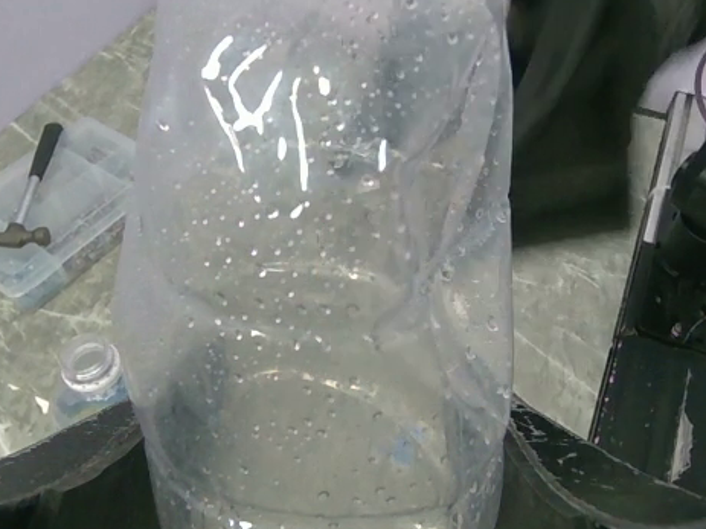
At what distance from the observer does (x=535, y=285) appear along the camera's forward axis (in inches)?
24.54

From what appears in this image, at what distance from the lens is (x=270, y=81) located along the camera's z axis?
84 mm

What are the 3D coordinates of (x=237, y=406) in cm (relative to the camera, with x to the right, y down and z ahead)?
(-1.5, 1.8, 8.5)

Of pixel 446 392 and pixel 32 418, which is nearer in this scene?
pixel 446 392

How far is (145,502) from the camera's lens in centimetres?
9.4

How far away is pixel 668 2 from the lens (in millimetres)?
183

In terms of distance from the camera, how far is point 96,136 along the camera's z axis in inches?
27.68

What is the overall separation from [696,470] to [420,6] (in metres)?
0.524

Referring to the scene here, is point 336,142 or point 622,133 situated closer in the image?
point 336,142

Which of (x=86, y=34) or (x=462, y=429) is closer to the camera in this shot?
(x=462, y=429)

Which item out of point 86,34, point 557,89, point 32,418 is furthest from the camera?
point 86,34

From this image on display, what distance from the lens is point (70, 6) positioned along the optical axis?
81.6cm

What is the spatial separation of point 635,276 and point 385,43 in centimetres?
60.3

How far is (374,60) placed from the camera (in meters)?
0.087

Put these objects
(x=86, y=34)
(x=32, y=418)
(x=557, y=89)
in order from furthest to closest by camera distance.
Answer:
1. (x=86, y=34)
2. (x=32, y=418)
3. (x=557, y=89)

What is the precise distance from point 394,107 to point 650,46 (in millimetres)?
137

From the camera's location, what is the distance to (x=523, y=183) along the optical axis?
21.4 cm

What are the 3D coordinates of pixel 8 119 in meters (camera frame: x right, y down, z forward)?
(-0.404, -0.170, 0.783)

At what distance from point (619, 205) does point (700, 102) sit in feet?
2.248

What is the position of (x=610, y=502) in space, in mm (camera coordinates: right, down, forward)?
(28, 26, 70)

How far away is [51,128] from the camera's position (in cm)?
68.6

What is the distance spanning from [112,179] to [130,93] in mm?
199

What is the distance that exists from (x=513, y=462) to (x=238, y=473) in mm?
37
